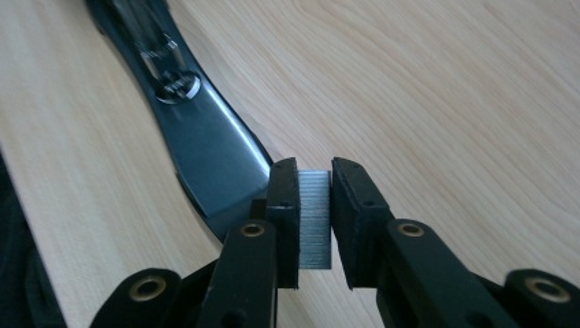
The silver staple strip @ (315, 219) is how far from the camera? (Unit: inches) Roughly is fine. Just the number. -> 4
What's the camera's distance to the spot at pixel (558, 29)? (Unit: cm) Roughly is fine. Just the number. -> 23
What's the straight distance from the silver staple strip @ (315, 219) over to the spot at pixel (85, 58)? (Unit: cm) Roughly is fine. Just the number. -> 21
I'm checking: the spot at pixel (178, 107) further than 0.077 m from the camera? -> Yes.
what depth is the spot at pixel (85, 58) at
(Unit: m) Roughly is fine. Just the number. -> 0.21
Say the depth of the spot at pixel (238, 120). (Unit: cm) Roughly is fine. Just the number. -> 18
